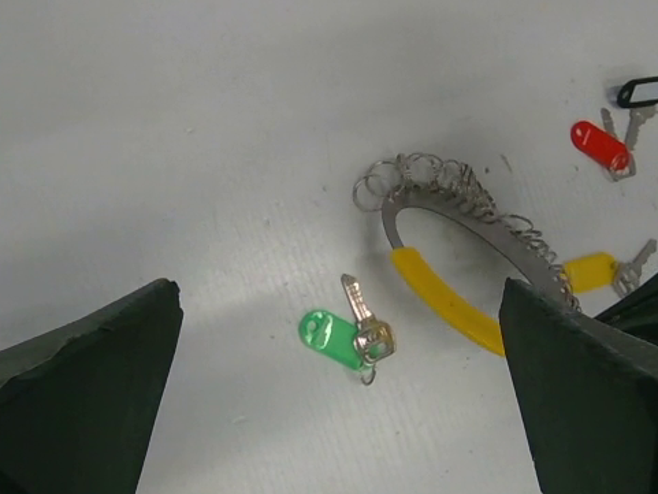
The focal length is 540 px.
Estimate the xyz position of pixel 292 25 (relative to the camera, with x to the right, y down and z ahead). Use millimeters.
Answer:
(-22, -131, 312)

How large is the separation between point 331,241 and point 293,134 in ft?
0.214

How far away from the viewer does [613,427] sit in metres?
0.087

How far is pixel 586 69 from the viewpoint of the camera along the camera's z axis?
37.4 cm

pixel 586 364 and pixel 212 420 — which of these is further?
pixel 212 420

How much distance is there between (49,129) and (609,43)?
378 millimetres

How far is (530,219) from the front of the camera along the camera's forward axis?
35.0 centimetres

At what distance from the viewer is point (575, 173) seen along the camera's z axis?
0.363 metres

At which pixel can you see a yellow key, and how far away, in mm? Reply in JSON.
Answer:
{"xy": [587, 270], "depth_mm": 358}

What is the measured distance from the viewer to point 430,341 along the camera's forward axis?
0.322 meters

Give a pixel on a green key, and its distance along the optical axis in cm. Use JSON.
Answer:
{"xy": [338, 340], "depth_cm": 30.3}

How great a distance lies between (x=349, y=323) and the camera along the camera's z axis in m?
0.307

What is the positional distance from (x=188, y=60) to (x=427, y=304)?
0.621 feet

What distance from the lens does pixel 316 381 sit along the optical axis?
300 mm

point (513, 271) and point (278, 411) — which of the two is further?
point (513, 271)

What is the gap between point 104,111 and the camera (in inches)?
10.97

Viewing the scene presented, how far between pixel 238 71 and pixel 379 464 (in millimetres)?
236

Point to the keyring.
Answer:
[443,301]

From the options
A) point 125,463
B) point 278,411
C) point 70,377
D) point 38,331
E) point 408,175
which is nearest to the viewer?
point 70,377

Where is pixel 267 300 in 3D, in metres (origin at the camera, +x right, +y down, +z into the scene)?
(-0.033, 0.029, 0.296)

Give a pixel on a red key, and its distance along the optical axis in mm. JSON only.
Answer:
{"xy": [598, 144], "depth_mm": 366}
